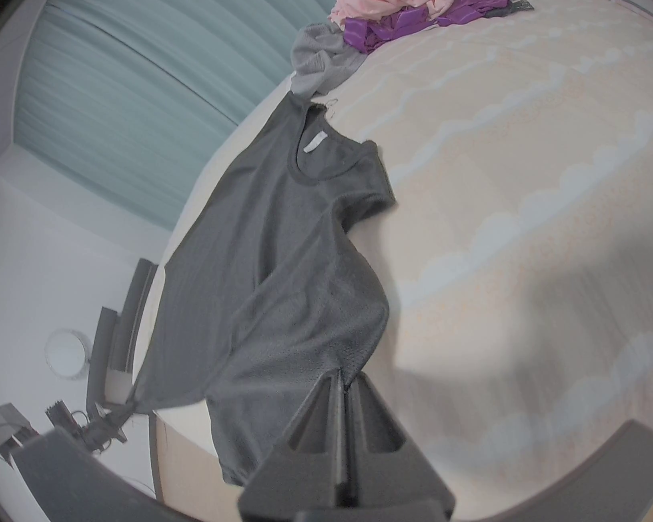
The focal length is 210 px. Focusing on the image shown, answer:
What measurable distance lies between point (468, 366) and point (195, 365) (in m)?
0.275

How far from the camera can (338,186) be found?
0.158 m

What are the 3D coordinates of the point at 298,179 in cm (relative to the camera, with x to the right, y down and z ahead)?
(-2.9, -8.2, 20.3)

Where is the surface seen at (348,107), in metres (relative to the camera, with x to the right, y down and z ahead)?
(0.024, -0.188, 0.218)

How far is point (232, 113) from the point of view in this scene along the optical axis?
4.188 ft

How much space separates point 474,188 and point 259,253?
6.37 inches

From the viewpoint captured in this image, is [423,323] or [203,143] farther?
[203,143]

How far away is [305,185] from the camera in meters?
0.189

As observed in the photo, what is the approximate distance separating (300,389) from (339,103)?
1.057 feet

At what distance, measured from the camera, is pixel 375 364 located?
0.092 metres

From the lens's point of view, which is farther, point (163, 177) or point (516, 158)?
point (163, 177)

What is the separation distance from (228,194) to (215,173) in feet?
1.536

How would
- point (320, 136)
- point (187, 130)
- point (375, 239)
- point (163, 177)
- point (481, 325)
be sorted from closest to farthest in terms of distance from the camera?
point (481, 325) → point (375, 239) → point (320, 136) → point (187, 130) → point (163, 177)

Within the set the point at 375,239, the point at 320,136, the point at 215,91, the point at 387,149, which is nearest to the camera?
the point at 375,239

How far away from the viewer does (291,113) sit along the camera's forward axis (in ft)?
0.970

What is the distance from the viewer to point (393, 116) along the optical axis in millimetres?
155

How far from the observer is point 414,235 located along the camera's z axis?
0.105m

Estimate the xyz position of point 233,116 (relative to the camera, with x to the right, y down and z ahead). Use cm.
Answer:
(-70.5, -107.5, 129.6)

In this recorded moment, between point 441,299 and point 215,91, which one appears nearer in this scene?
point 441,299

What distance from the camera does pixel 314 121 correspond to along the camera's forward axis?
0.248m

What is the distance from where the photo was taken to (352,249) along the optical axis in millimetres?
113

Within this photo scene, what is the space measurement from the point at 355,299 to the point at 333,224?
0.149ft

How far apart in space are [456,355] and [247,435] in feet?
0.511
